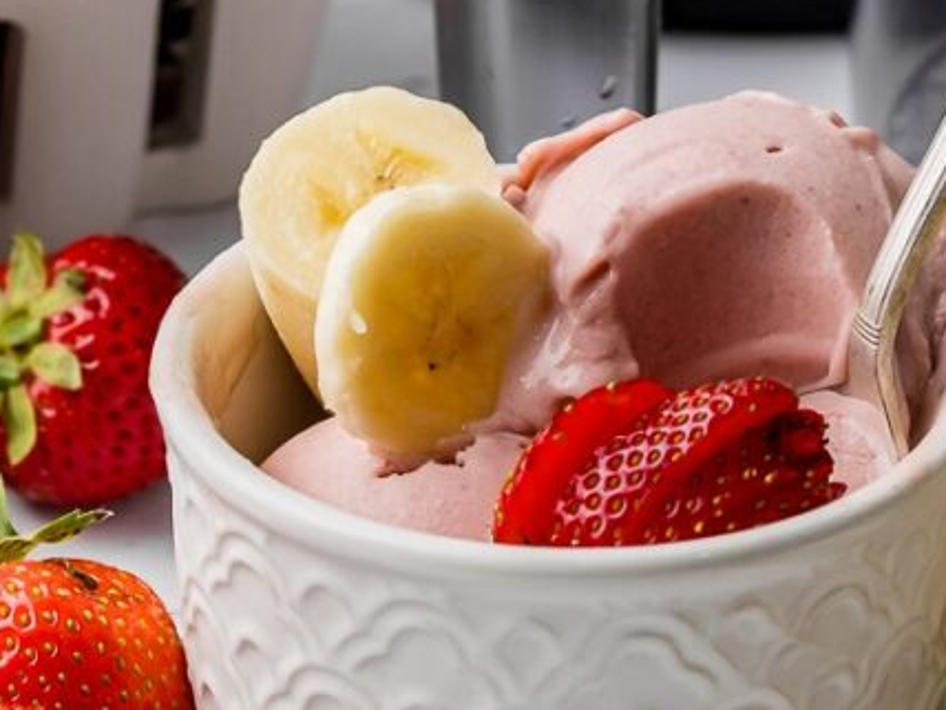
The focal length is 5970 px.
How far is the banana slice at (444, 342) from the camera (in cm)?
67.9
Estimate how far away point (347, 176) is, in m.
0.70
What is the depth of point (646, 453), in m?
0.66
